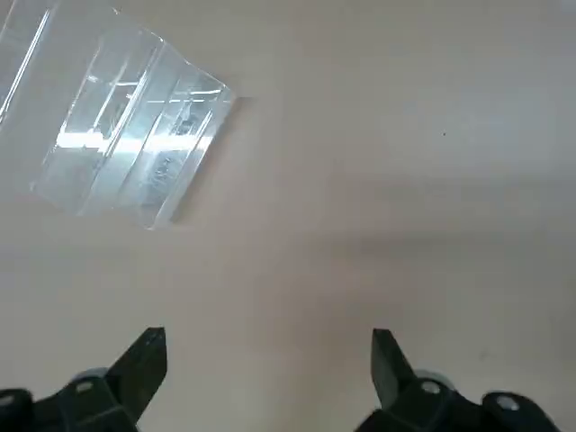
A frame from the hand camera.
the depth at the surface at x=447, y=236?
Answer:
58.3 cm
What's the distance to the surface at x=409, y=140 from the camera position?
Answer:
55.9 cm
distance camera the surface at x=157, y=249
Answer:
59.1 cm
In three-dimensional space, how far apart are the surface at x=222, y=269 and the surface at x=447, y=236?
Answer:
38.3 cm
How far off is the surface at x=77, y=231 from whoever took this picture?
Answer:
58.7 cm
